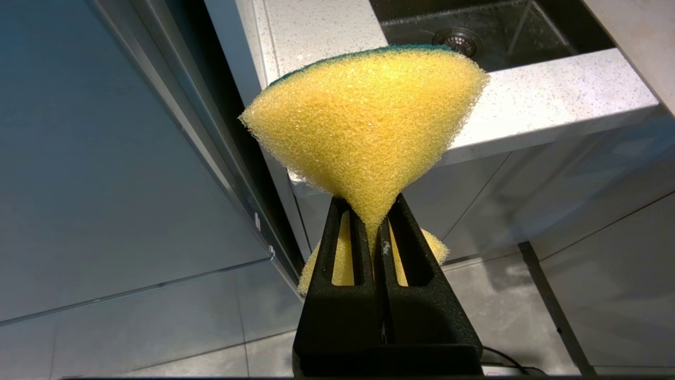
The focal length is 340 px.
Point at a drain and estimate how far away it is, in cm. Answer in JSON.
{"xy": [457, 38], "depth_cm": 79.9}
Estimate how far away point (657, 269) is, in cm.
65.6
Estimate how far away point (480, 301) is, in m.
1.071
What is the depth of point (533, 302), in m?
1.062
